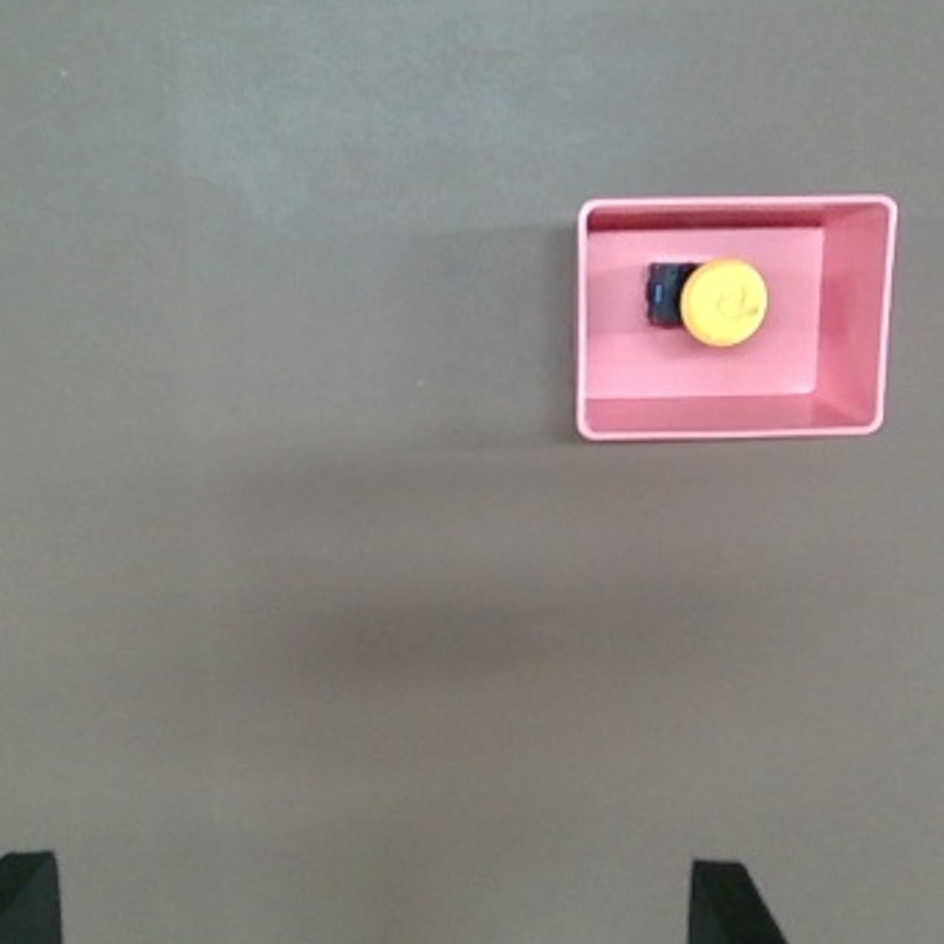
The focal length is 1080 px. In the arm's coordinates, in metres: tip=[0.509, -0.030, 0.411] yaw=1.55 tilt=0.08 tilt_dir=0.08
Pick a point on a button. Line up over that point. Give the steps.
Button: pixel (721, 303)
Going straight down, the gripper lands at: (420, 455)
Gap right in the image ≈ 0.135 m
Gap up in the image ≈ 0.081 m
Image right, in the arm's axes = (cos(yaw), sin(yaw)) = (cos(1.55), sin(1.55)) = (0.021, 1.000)
Image up, in the arm's axes = (-sin(yaw), cos(yaw)) = (-1.000, 0.021)
Move = gap right × image right + gap up × image up = 0.135 × (0.021, 1.000) + 0.081 × (-1.000, 0.021) = (-0.078, 0.137) m
Target = tip + move = (0.509, -0.030) + (-0.078, 0.137) = (0.431, 0.107) m
Length of the move = √((-0.078)² + 0.137²) = 0.158 m
Lined up already (within 0.02 m)? 0.158 ≥ 0.02, so no
